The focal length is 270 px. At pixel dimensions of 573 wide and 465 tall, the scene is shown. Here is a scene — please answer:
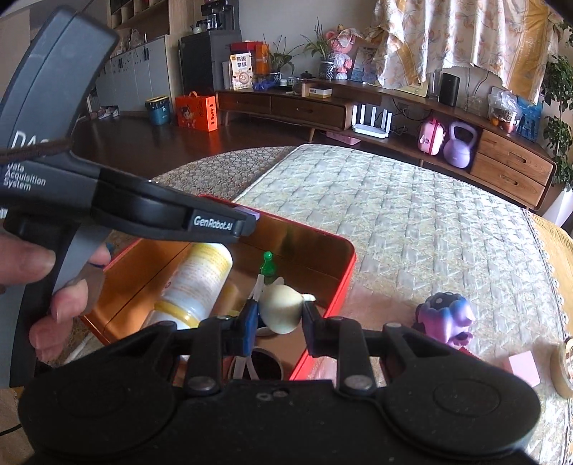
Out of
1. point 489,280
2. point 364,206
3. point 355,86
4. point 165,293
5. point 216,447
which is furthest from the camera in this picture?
point 355,86

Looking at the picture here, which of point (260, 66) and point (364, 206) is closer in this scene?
point (364, 206)

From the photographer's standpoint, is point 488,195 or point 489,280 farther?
point 488,195

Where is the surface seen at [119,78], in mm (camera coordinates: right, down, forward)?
(-2187, -2247, 2599)

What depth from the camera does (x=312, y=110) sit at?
1.582 m

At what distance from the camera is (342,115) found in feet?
4.921

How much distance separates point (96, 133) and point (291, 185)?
340.1 cm

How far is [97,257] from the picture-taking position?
4.75 inches

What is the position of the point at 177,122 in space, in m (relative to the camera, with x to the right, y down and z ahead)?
(-1.010, -1.185, 2.259)

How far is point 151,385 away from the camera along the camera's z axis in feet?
0.168

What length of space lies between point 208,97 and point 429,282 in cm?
214.6

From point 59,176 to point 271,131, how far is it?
2.036 metres

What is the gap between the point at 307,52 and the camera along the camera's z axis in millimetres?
1606

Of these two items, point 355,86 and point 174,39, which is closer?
point 355,86

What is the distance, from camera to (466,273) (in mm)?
269

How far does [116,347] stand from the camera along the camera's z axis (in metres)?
0.065

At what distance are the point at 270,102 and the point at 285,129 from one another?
10.81 inches

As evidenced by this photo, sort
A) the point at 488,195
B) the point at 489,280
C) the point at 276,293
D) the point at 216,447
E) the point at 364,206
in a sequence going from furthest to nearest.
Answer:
the point at 488,195 > the point at 364,206 > the point at 489,280 > the point at 276,293 > the point at 216,447

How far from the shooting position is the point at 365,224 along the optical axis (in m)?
0.338

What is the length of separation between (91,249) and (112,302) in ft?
0.413

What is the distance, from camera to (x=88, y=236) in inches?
4.32

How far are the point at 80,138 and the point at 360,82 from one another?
330.1 centimetres

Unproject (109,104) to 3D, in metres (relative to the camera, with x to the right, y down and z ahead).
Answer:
(-2.668, -2.168, 3.099)
